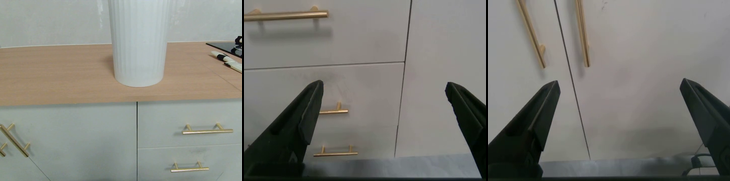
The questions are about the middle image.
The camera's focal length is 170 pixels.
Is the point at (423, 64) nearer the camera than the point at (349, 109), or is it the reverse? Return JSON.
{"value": "point at (423, 64)"}
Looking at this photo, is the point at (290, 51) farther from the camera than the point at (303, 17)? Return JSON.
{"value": true}
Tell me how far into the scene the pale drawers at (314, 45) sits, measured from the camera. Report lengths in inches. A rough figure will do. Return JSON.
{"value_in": 12}
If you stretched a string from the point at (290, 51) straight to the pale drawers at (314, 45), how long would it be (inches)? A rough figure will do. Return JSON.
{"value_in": 2}
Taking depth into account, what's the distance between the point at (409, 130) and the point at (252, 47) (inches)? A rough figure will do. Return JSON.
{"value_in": 19}
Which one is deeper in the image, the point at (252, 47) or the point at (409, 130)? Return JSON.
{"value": "point at (409, 130)"}
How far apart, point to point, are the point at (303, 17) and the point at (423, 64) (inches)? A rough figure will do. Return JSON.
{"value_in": 10}
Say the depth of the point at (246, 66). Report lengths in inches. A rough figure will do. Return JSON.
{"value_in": 13}
